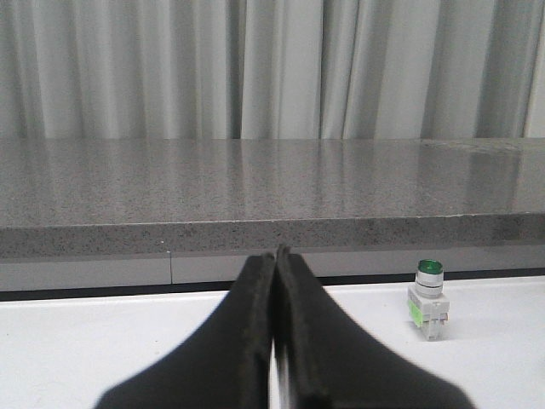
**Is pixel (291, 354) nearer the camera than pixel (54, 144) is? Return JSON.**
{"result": true}

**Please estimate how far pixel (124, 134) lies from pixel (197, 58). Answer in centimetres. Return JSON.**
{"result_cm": 27.5}

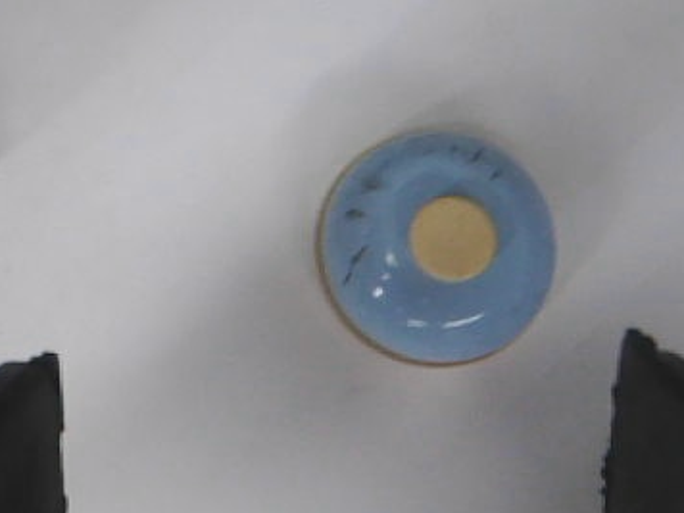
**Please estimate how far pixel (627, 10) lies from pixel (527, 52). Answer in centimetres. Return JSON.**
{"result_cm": 3.0}

